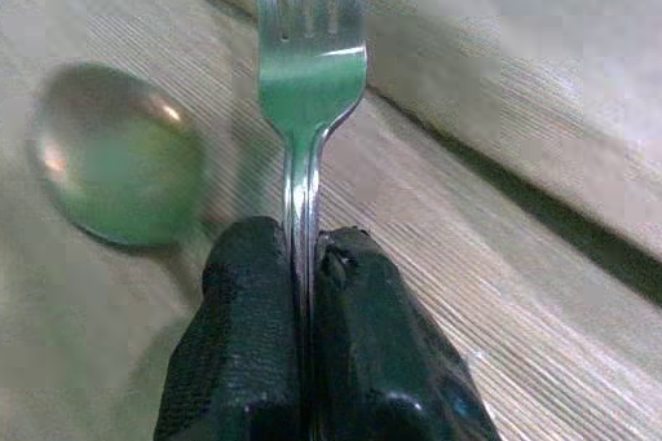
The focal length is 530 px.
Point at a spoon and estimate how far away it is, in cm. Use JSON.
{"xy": [118, 155], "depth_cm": 14.5}
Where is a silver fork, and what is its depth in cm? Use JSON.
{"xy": [310, 58], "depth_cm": 11.4}
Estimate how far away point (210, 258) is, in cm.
8.2
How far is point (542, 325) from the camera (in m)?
0.116
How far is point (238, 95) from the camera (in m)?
0.154
